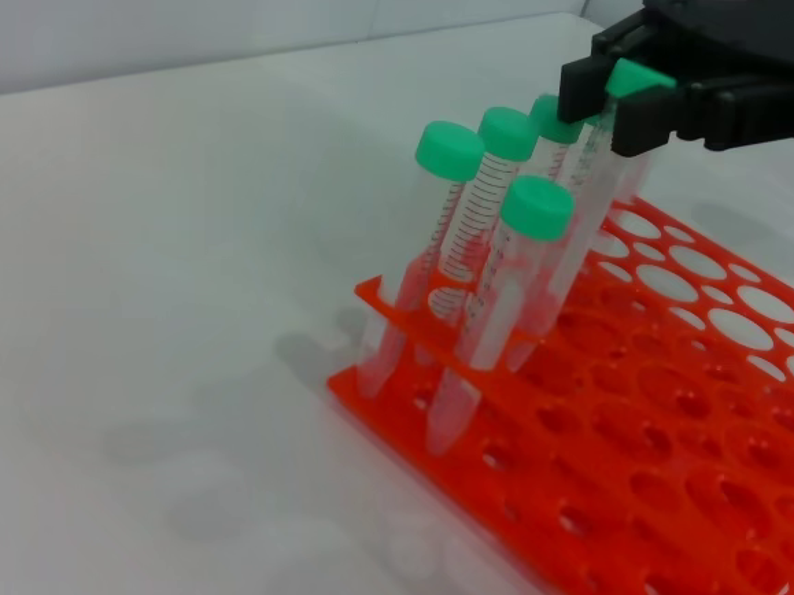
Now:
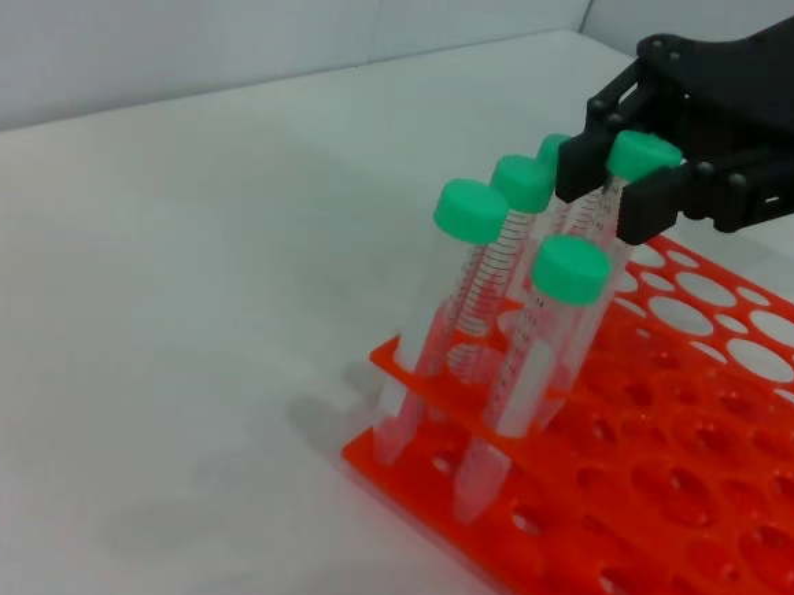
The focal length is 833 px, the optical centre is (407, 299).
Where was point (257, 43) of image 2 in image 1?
[261, 8]
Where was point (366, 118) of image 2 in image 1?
[366, 87]
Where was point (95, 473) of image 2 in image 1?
[87, 392]
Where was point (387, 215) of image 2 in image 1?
[381, 178]
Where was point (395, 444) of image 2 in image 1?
[375, 380]
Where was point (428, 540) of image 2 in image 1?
[402, 470]
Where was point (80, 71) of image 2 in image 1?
[87, 26]
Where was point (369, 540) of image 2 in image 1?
[346, 466]
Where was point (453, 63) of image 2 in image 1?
[455, 41]
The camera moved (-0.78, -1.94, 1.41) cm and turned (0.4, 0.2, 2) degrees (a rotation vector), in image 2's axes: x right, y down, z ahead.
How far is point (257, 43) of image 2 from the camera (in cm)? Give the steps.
Match in image 1: (261, 8)
Lens distortion: small
Without the rotation = (261, 8) rotated by (-0.4, -0.2, -2) degrees = (248, 20)
Disparity in y = 20 - 43 = -23 px
Pixels from centre = 20 - 299 = -279 px
Depth = (focal length × move down - pixels from centre × move ahead) / disparity = (833 × (-1.94) - (-279) × 1.41) / (-23) = (-1616.02 - (-393.39)) / (-23) = -1222.63 / (-23) = 53.2 cm
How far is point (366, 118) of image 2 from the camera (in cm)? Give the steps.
Match in image 1: (366, 87)
Lens distortion: small
Without the rotation = (366, 87) rotated by (-0.4, -0.2, -2) degrees = (356, 95)
Disparity in y = 95 - 118 = -23 px
Pixels from centre = 95 - 299 = -204 px
Depth = (focal length × move down - pixels from centre × move ahead) / disparity = (833 × (-1.94) - (-204) × 1.41) / (-23) = (-1616.02 - (-287.64)) / (-23) = -1328.38 / (-23) = 57.8 cm
